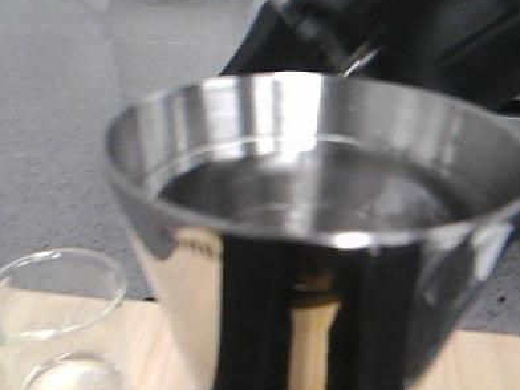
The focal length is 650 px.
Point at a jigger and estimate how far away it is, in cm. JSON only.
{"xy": [320, 219], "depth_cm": 10.2}
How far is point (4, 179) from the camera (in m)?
0.461
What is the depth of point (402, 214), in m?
0.100
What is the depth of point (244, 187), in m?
0.099
